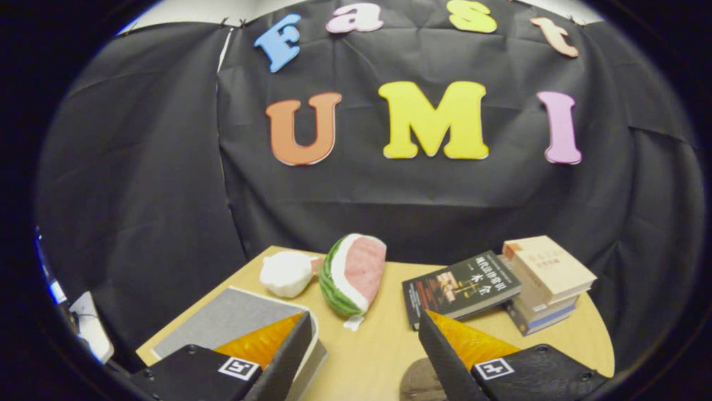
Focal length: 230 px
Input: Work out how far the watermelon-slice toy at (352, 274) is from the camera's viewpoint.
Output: Approx. 48.9 centimeters.
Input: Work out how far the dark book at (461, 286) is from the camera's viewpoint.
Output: Approx. 44.1 centimeters.
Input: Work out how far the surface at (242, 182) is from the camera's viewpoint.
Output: Approx. 97.2 centimeters.
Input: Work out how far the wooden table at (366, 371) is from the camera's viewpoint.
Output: Approx. 31.0 centimeters.
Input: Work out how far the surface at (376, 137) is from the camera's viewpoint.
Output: Approx. 74.9 centimeters.
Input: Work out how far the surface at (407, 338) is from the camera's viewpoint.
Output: Approx. 39.1 centimeters.
